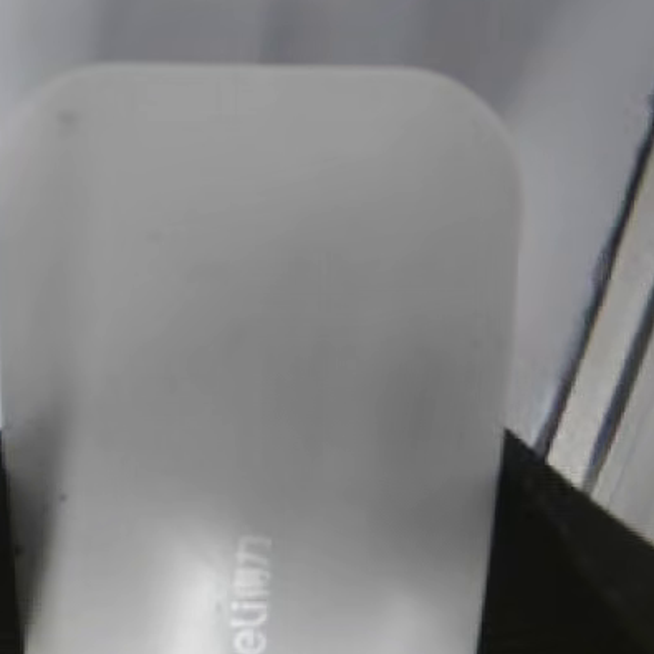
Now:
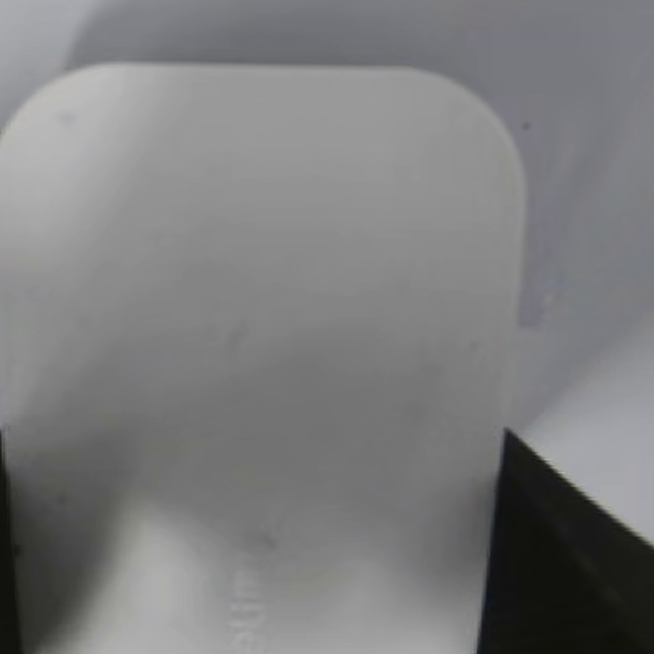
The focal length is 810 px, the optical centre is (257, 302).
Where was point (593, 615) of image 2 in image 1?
on the gripper
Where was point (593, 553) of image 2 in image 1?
on the gripper
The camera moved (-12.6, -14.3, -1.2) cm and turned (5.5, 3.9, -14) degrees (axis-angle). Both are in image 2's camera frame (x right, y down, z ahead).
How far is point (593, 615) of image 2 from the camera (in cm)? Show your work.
Same point in image 1: it moves with the camera, so can't triangulate
Depth ≈ 7.4 cm
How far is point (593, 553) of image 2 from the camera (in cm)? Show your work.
Same point in image 1: it moves with the camera, so can't triangulate
Depth ≈ 8.2 cm
